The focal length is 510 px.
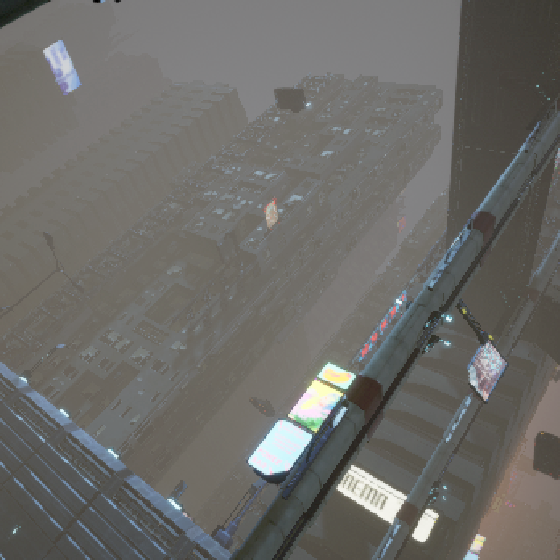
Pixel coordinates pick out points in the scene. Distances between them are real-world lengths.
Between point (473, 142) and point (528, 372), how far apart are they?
69.1 feet

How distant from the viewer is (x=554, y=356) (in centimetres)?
4238

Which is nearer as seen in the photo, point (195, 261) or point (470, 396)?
point (470, 396)

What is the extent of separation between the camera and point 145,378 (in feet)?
173

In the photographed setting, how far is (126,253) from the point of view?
66252 millimetres

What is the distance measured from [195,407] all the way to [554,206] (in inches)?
1709

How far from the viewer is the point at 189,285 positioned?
6198 cm

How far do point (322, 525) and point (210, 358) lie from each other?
2229 centimetres

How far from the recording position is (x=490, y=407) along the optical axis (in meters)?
42.6

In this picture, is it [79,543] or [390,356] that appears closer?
[390,356]

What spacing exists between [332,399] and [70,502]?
2025 cm

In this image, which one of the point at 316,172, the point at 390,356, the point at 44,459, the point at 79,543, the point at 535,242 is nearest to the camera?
the point at 390,356

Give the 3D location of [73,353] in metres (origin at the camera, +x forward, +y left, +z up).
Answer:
(56.86, 24.32, -8.61)

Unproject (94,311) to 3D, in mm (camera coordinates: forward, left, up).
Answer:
(61380, 23461, -3983)

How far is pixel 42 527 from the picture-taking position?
2785cm

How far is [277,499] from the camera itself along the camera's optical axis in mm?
14666

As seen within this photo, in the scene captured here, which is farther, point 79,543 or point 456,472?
point 456,472

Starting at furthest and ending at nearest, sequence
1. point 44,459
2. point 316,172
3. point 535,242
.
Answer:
1. point 316,172
2. point 535,242
3. point 44,459

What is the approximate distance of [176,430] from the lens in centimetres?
5465

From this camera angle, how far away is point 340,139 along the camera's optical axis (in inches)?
3023

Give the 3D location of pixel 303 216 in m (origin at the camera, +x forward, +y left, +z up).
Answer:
(65.25, -2.33, 7.79)

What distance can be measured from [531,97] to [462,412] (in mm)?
18258

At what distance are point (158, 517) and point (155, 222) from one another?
51080 millimetres
